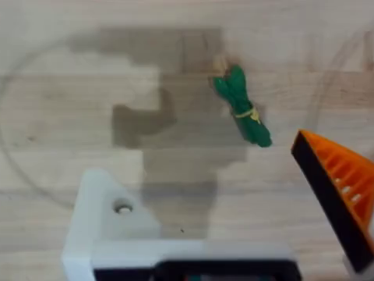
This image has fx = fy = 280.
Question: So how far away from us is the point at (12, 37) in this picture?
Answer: Approx. 30.7 cm

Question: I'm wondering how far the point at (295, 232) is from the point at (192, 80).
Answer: Approx. 24.7 cm

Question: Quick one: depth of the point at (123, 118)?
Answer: Approx. 33.9 cm

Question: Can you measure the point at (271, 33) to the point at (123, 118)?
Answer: Approx. 20.8 cm

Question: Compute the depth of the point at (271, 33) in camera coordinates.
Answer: Approx. 35.7 cm

